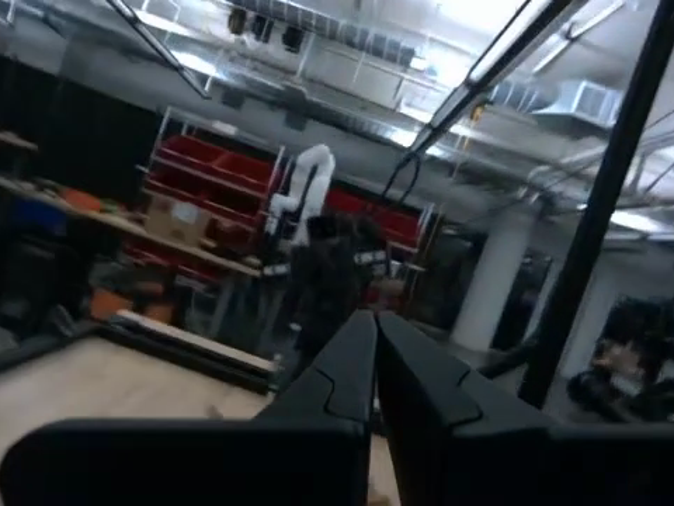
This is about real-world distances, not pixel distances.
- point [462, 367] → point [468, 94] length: 3.62 metres
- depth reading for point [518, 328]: 4.74 metres
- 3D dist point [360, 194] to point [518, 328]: 2.18 metres
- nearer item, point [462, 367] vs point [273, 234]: Point [462, 367]
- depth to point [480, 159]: 4.29 metres
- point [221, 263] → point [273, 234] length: 0.36 metres
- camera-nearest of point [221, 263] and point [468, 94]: Point [221, 263]
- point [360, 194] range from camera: 4.48 metres
